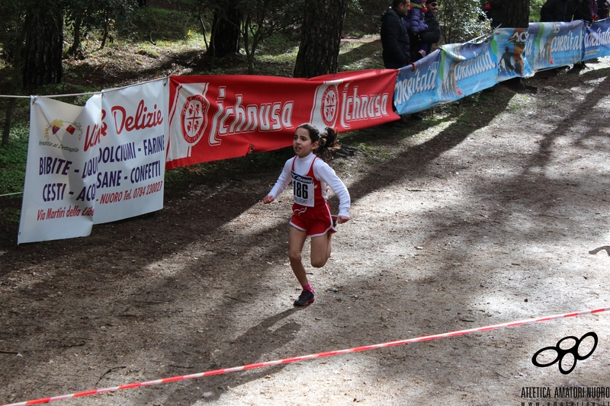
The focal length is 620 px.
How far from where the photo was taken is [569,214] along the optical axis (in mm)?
8875

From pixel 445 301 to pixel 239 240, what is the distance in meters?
2.66

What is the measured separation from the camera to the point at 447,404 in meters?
4.29

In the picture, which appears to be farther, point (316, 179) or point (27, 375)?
point (316, 179)

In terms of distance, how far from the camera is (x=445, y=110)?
14852 millimetres

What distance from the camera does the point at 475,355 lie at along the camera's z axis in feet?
16.4

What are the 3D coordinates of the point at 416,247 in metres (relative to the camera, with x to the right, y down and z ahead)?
(1.36, 0.54, 7.56)

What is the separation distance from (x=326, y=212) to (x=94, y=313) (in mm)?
2277

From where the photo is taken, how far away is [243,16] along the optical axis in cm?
1441

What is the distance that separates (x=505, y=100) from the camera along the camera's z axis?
15867 mm

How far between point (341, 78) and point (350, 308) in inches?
231

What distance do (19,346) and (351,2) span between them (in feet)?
43.8

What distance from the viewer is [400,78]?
40.5 feet

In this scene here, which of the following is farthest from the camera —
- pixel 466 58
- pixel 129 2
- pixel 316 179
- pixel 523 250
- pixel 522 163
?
pixel 466 58

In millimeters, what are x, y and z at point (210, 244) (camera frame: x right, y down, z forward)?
(-1120, 486, 7316)

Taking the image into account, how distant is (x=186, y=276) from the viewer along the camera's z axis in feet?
21.1

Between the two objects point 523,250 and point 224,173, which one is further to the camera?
point 224,173

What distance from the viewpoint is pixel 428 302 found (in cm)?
604

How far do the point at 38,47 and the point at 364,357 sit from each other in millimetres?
9630

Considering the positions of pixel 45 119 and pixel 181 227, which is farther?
pixel 181 227

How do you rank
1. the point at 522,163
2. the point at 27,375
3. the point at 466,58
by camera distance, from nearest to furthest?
the point at 27,375 < the point at 522,163 < the point at 466,58

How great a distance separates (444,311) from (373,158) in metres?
5.68

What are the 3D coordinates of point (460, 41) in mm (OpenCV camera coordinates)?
(3995, -4142, 15891)
